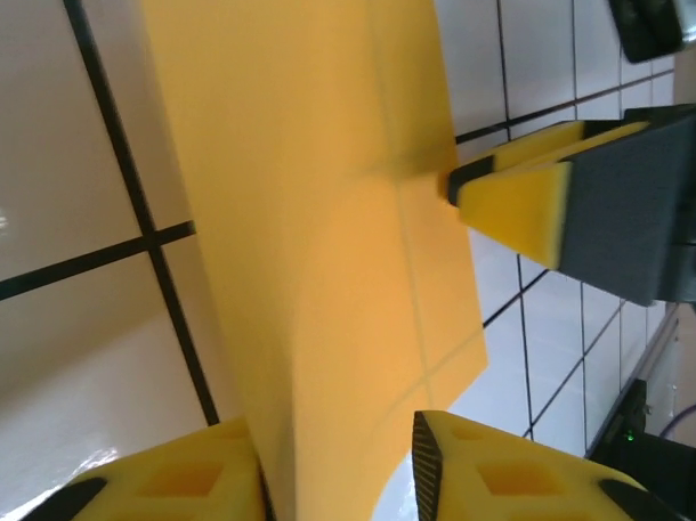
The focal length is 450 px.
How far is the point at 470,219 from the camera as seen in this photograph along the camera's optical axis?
0.538 ft

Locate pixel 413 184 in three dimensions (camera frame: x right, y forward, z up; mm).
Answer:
(28, 191, 32)

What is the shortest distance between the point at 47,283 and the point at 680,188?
0.589ft

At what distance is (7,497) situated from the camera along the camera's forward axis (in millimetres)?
99

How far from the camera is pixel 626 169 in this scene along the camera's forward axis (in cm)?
13.5

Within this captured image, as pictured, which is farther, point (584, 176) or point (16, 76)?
point (584, 176)

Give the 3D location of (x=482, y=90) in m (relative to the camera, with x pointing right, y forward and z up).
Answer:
(0.066, 0.223, 0.084)

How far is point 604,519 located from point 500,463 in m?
0.016

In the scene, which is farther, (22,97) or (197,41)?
(197,41)

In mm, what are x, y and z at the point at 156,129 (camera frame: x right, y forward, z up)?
(-49, 115, 34)

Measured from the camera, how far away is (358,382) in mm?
173

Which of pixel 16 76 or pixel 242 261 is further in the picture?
pixel 242 261

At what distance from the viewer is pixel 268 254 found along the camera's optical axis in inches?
5.47

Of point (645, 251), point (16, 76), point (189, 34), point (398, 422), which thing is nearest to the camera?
point (16, 76)

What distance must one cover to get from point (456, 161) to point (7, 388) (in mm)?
186

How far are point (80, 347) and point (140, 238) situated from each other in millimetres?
30

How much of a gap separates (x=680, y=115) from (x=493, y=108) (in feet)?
0.345

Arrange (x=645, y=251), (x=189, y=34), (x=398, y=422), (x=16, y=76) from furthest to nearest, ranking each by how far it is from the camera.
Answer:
(x=398, y=422) > (x=645, y=251) > (x=189, y=34) > (x=16, y=76)

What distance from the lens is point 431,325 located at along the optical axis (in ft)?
0.689

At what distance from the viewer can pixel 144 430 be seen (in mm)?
120

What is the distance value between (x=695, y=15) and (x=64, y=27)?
18.9cm

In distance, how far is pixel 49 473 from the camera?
0.104 meters

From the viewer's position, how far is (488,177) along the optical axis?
0.158 m
